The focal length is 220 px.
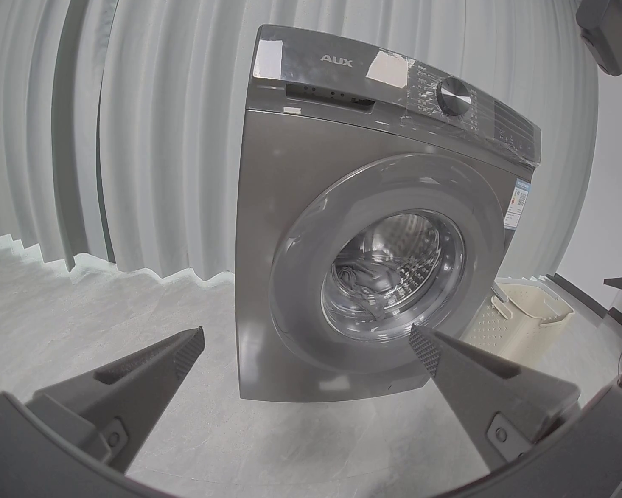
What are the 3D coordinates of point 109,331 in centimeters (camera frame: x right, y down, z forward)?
(-73.8, 33.6, 62.0)

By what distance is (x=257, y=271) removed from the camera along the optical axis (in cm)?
36.6

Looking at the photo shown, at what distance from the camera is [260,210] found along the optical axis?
1.048 feet

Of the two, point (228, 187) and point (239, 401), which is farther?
point (228, 187)

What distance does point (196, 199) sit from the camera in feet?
2.706

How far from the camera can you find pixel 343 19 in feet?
1.846

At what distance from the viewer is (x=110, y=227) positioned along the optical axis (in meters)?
0.776

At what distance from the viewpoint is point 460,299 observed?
0.475 meters

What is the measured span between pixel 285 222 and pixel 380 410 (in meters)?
0.672

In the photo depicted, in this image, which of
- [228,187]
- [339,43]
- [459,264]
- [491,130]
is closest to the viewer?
[339,43]

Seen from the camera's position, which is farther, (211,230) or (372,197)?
(211,230)

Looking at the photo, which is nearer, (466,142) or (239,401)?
(466,142)

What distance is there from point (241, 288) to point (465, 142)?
18.05 inches

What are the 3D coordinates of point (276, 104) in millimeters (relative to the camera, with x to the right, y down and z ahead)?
(-44, -188, 249)

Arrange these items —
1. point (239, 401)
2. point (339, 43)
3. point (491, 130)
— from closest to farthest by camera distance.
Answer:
point (339, 43), point (491, 130), point (239, 401)

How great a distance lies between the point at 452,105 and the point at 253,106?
29.1cm

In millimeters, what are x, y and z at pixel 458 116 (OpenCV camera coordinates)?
(235, -199, 269)

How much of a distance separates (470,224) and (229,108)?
34.04 inches

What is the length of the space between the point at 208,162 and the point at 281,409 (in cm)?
89.1

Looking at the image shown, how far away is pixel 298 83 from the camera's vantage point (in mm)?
231

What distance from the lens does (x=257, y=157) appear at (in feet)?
0.925

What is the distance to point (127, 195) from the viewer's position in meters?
0.767

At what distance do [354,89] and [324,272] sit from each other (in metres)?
0.266
